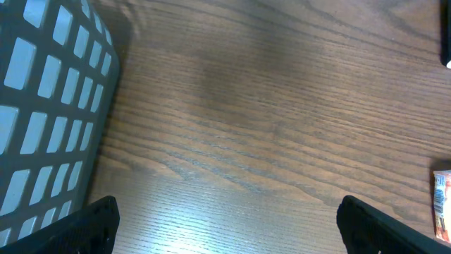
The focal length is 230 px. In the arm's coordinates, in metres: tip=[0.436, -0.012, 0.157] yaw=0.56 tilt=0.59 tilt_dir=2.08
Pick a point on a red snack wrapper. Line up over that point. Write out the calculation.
Red snack wrapper: at (440, 221)
Where the gripper would land: (221, 176)
Offset right in the image ≈ 0.247 m
Offset up in the image ≈ -0.046 m
Image right, in the arm's axes = (cos(yaw), sin(yaw)) = (cos(0.56), sin(0.56)) = (0.847, 0.531)
Image up, in the arm's axes = (-sin(yaw), cos(yaw)) = (-0.531, 0.847)
Move = offset right * image right + offset up * image up = 0.247 * (0.847, 0.531) + (-0.046) * (-0.531, 0.847) = (0.234, 0.092) m
Goal = tip + move = (0.436, -0.012) + (0.234, 0.092) = (0.670, 0.080) m
Distance to move = sqrt(0.234^2 + 0.092^2) = 0.251 m
Lined up before the move (within 0.02 m)? 0.251 >= 0.02, so no
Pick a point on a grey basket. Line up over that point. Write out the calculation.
Grey basket: at (60, 62)
Where the gripper would land: (221, 176)
Offset right in the image ≈ -0.109 m
Offset up in the image ≈ 0.081 m
Image right, in the arm's axes = (cos(yaw), sin(yaw)) = (cos(0.56), sin(0.56)) = (0.847, 0.531)
Image up, in the arm's axes = (-sin(yaw), cos(yaw)) = (-0.531, 0.847)
Move = offset right * image right + offset up * image up = -0.109 * (0.847, 0.531) + 0.081 * (-0.531, 0.847) = (-0.135, 0.011) m
Goal = tip + move = (0.436, -0.012) + (-0.135, 0.011) = (0.301, -0.001) m
Distance to move = sqrt((-0.135)^2 + 0.011^2) = 0.135 m
Lined up before the move (within 0.02 m)? 0.135 >= 0.02, so no
